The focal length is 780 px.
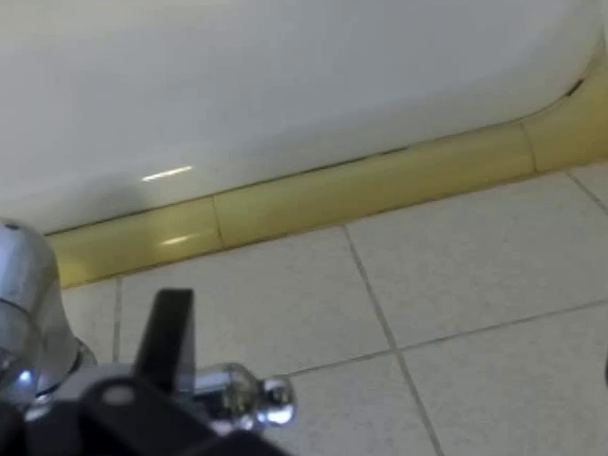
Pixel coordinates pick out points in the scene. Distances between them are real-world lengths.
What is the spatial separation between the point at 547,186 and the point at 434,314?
10.3cm

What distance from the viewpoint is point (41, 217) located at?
0.376m

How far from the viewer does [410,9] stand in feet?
1.403

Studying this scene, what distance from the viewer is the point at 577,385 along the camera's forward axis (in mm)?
273

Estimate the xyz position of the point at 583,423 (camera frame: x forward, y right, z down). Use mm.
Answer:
(259, 90, 64)

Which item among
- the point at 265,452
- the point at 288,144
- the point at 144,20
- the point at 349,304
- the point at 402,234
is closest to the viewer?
the point at 265,452

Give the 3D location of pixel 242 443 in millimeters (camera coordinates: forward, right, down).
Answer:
(95, -8, 26)

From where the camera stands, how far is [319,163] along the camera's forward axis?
0.386m

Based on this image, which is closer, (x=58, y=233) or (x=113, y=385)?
(x=113, y=385)

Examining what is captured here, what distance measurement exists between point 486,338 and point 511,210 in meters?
0.086

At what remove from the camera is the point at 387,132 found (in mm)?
387

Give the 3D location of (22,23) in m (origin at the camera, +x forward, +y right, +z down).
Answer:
(0.461, -0.169, -0.123)

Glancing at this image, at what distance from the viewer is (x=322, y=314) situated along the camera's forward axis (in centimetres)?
32.2

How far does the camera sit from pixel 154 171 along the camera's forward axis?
38.1 centimetres

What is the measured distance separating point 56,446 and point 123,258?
265mm

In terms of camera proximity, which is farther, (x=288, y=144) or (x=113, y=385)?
(x=288, y=144)

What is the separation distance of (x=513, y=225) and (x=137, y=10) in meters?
0.259

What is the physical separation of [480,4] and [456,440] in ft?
0.774

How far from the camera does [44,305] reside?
0.206 m

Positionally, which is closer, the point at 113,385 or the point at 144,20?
the point at 113,385

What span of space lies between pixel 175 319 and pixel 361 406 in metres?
0.152

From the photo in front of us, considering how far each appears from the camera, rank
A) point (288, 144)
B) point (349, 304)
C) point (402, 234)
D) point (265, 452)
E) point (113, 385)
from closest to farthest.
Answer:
1. point (265, 452)
2. point (113, 385)
3. point (349, 304)
4. point (402, 234)
5. point (288, 144)

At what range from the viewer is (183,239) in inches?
14.54
